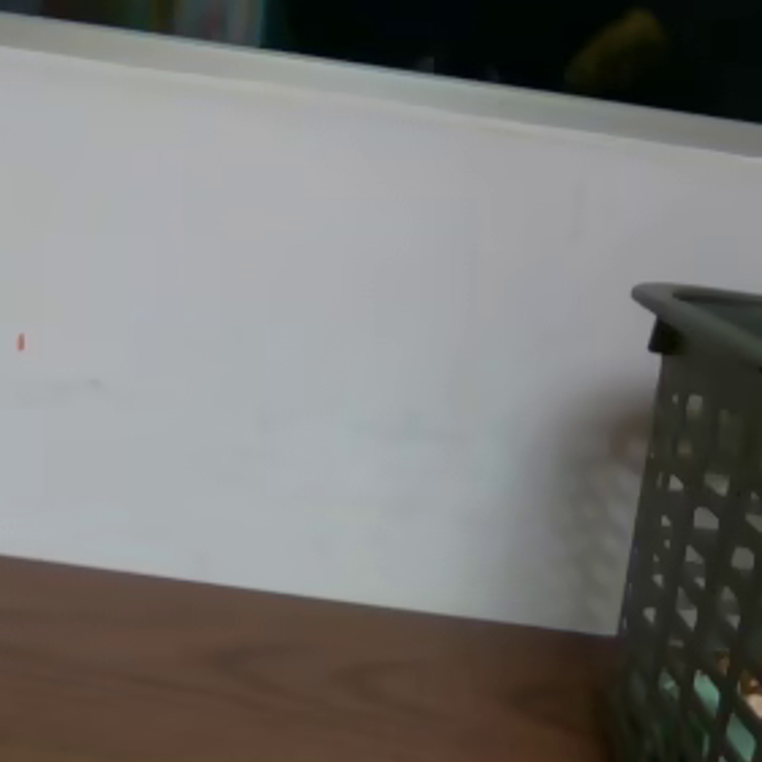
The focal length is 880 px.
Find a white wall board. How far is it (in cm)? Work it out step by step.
Pixel: (313, 408)
Opposite edges: (260, 586), (327, 97)
Span in the image = sqrt((327 - 260)^2 + (586 - 97)^2) = 494 px
Real span: about 35.2 cm
Distance = focal length * real span / span in the image = 880 * 35.2 / 494 = 62.7 cm
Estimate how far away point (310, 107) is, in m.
0.566
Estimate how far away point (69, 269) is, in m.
0.604
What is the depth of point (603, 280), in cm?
59.6
